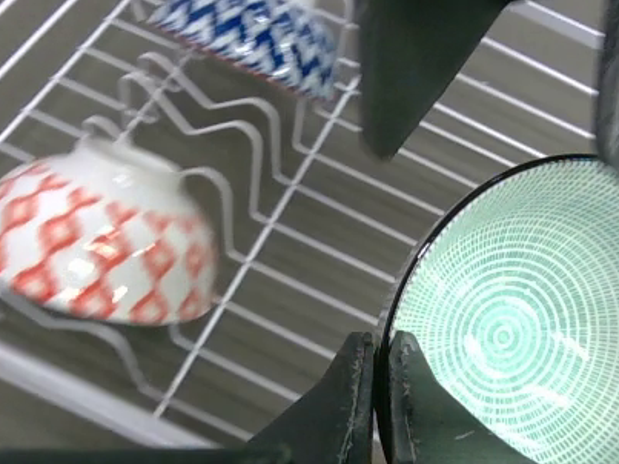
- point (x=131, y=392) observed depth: 13.3 inches
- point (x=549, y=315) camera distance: 7.2 inches
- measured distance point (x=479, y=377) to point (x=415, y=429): 4.1 inches
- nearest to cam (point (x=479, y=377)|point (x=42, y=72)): Point (x=479, y=377)
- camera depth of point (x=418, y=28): 8.0 inches
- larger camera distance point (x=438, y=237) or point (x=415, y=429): Point (x=438, y=237)
